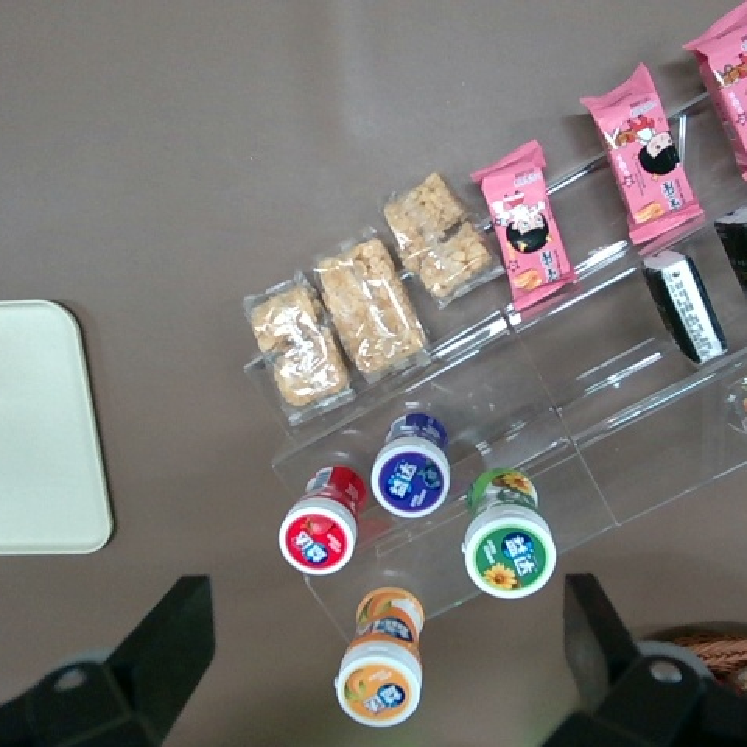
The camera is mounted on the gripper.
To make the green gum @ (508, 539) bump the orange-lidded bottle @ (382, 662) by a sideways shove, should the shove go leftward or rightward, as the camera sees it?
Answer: leftward
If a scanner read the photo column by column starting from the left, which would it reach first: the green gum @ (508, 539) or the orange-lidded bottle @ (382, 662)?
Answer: the orange-lidded bottle
